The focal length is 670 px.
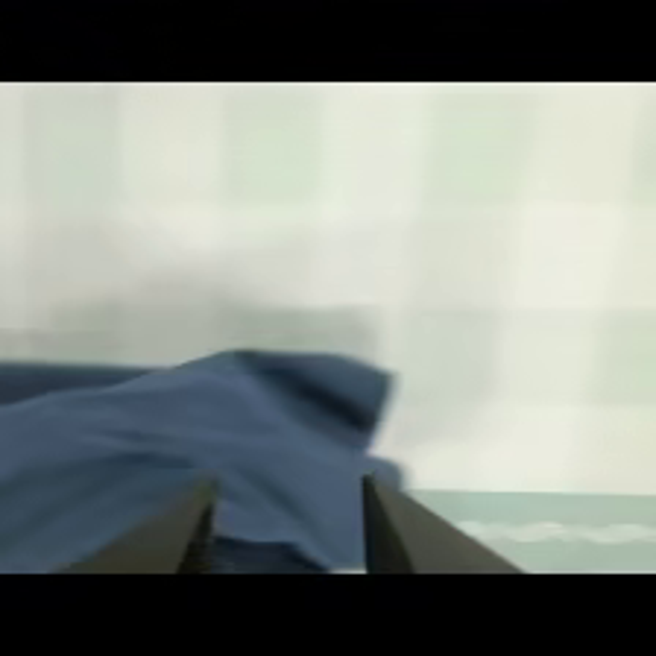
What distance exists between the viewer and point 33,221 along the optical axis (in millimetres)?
294

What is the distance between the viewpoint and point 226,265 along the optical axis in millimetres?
295

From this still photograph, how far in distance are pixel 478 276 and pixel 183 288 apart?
129 millimetres

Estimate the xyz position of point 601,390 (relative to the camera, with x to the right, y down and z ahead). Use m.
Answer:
(0.142, 0.012, 0.301)

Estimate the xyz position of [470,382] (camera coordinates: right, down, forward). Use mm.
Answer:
(84, 8, 303)

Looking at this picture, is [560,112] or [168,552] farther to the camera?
[560,112]

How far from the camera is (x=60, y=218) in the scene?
293 mm

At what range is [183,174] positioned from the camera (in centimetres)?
28.5

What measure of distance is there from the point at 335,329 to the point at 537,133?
0.115 meters

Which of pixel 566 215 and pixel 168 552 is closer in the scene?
pixel 168 552

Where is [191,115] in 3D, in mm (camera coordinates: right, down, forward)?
(-38, -103, 278)

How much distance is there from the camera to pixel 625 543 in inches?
12.54

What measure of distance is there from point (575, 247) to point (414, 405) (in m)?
0.096

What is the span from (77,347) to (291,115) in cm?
14.0

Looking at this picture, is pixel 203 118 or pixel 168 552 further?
pixel 203 118

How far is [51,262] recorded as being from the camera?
29.8 centimetres

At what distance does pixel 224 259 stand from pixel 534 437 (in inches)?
6.41

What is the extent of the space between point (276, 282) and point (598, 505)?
0.599 feet

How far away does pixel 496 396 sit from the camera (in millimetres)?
304

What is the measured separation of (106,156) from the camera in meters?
0.284

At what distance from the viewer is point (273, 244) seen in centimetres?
29.1
